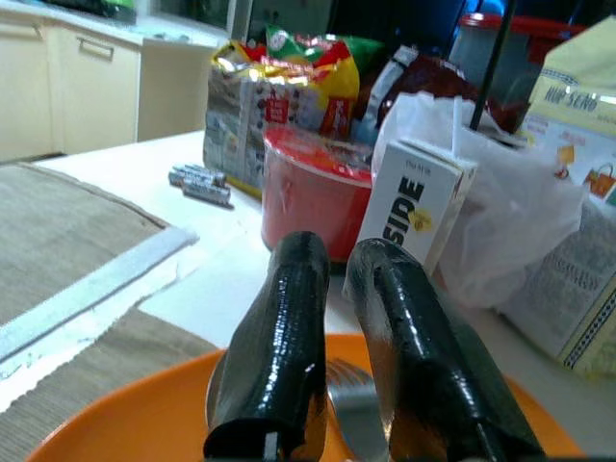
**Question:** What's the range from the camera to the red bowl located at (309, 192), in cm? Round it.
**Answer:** Its depth is about 27 centimeters.

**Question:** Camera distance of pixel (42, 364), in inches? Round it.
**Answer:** It's 7 inches away.

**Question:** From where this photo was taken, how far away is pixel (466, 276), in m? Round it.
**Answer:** 0.25 meters.

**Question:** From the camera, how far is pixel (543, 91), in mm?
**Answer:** Approximately 279 millimeters.

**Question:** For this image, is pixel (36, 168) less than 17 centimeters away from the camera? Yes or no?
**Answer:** no

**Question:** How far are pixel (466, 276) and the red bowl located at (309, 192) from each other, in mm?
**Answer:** Around 118 millimeters, point to point.

